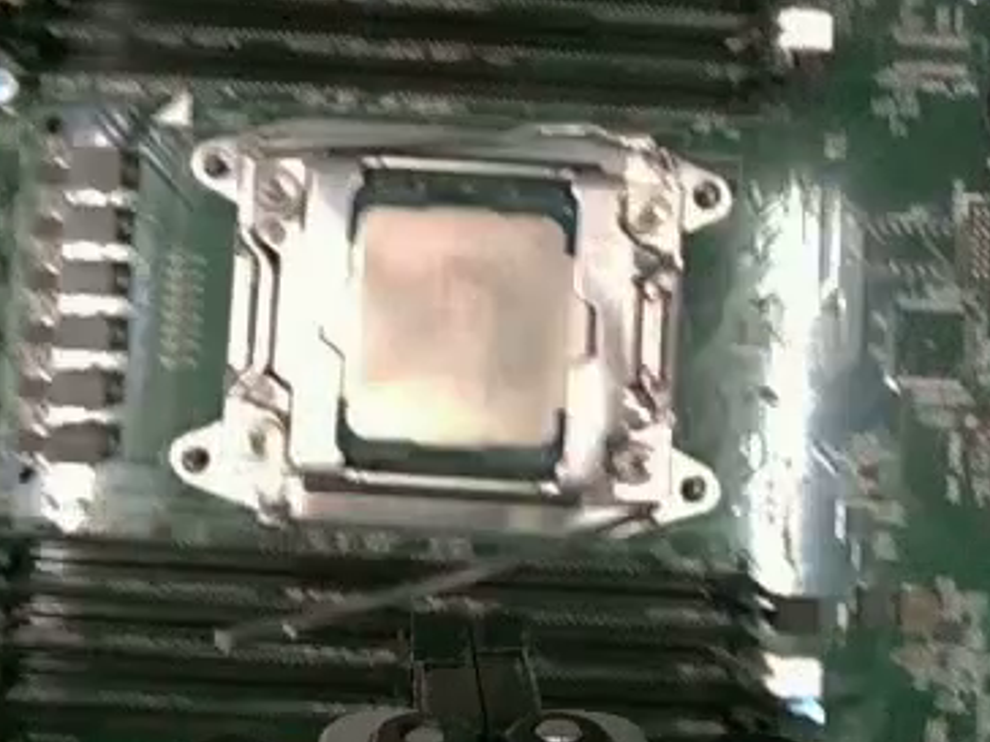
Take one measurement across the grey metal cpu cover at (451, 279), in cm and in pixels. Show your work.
Actual span ≈ 7.1 cm
Edge pixels: (442, 514), (458, 134)
Apparent span = √((458 − 442)² + (514 − 134)²) = 380 px
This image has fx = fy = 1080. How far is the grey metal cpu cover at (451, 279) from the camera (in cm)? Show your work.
Distance from the camera = focal length × actual span ÷ apparent span = 1080 × 7.1 ÷ 380 = 20.2 cm
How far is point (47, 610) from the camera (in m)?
0.197
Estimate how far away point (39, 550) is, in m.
0.198
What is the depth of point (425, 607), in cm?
19.9
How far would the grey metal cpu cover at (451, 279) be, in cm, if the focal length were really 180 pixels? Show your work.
Distance from the camera = focal length × actual span ÷ apparent span = 180 × 7.1 ÷ 380 = 3.4 cm
